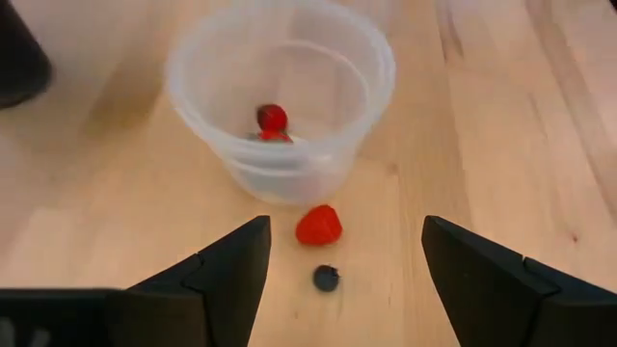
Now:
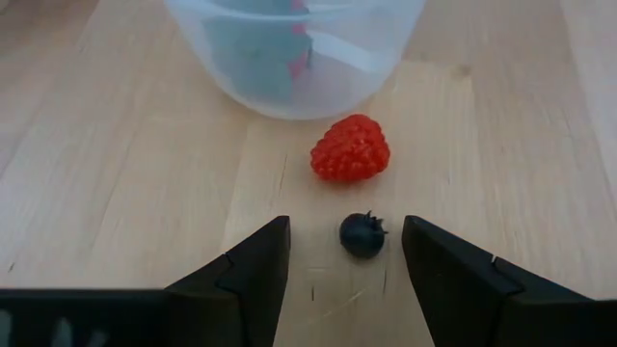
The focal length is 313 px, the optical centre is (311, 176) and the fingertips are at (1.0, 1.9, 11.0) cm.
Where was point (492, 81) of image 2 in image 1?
[410, 176]
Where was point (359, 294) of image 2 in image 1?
[324, 315]
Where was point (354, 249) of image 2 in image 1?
[320, 286]
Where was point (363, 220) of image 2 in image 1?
[326, 269]
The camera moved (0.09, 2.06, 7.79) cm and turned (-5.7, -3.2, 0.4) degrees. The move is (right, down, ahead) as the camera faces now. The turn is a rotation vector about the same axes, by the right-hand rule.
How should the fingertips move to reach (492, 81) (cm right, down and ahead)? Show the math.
Same point in image 1: (410, 176)
Lens distortion: small
Corrected for the turn = (410, 176) rotated by (5.7, 3.2, -0.4) degrees = (430, 144)
Disparity in y = 144 - 81 = 63 px
Pixels from centre = 144 - 176 = -32 px
Depth = (focal length × move down - pixels from centre × move ahead) / disparity = (313 × 2.06 - (-32) × 7.79) / 63 = (644.78 - (-249.28)) / 63 = 894.06 / 63 = 14.2 cm
Right of the camera = (x - centre x) × depth / focal length = (492 - 311) × 14.2 / 313 = 8.2 cm
Down from the camera = (y - centre y) × depth / focal length = (81 - 176) × 14.2 / 313 = -4.3 cm
Offset = (right, down, depth) - fingertips = (8.2, -4.3, 14.2) - (1.0, 1.9, 11.0) = (7.2, -6.2, 3.2) cm
If I closed now, would that point be between the fingertips? no
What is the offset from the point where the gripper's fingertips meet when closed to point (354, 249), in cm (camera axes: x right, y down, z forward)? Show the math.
Same point in image 1: (320, 286)
Lens distortion: small
Corrected for the turn = (320, 286) rotated by (5.7, 3.2, -0.4) degrees = (338, 252)
Disparity in x = 338 - 354 = -16 px
Pixels from centre = 338 - 311 = 27 px
Depth = (focal length × move right - pixels from centre × move ahead) / disparity = (313 × 0.09 - 27 × 7.79) / (-16) = (28.17 - 210.33) / (-16) = -182.16 / (-16) = 11.4 cm
Right of the camera = (x - centre x) × depth / focal length = (354 - 311) × 11.4 / 313 = 1.6 cm
Down from the camera = (y - centre y) × depth / focal length = (249 - 176) × 11.4 / 313 = 2.7 cm
Offset = (right, down, depth) - fingertips = (1.6, 2.7, 11.4) - (1.0, 1.9, 11.0) = (0.6, 0.8, 0.4) cm
If I closed now, would that point be between the fingertips? yes
